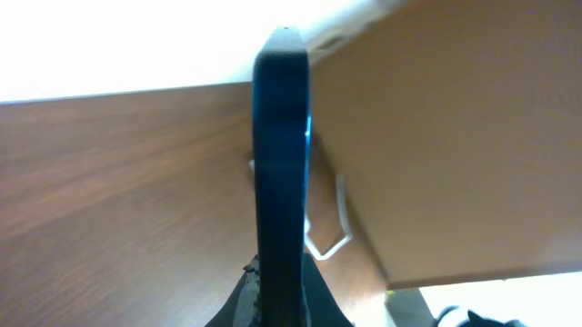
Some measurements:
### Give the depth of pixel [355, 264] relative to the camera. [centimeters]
88.0 cm

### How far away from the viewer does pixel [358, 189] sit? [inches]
40.0 in

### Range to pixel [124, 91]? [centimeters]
47.7 cm

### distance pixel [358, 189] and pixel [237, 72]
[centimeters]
57.3 cm

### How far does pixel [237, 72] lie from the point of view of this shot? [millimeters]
678 mm

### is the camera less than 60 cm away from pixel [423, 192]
no

